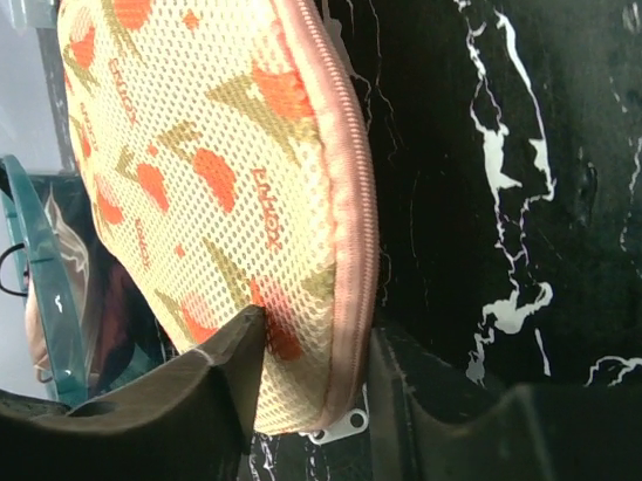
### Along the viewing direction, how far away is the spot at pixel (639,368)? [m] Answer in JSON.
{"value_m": 0.101}

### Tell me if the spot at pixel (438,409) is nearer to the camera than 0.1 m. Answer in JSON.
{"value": true}

